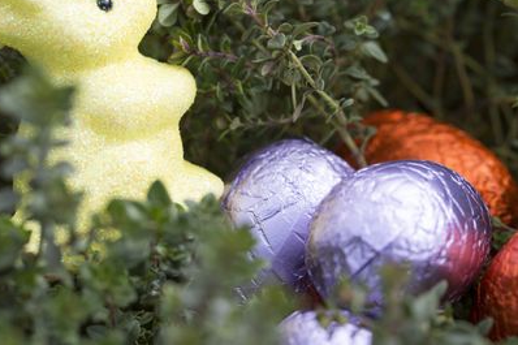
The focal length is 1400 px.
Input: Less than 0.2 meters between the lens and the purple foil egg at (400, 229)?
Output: nope
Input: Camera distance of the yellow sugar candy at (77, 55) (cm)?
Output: approx. 28.2 centimeters
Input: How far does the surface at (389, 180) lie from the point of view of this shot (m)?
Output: approx. 0.275 meters
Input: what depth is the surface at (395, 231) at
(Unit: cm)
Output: approx. 26.7 centimeters
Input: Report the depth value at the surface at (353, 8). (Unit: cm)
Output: approx. 35.5 centimeters
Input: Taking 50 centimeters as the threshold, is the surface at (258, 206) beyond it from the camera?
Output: nope
